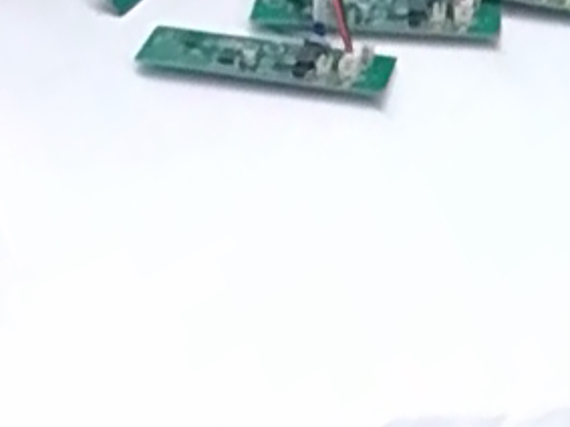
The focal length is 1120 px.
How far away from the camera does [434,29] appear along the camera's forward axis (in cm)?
37.5

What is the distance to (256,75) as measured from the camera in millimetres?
361

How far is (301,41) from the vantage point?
14.53 inches

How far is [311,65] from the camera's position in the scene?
14.13 inches

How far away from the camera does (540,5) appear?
0.376 meters

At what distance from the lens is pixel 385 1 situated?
38.4 centimetres

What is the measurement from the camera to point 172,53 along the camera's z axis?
0.376 meters
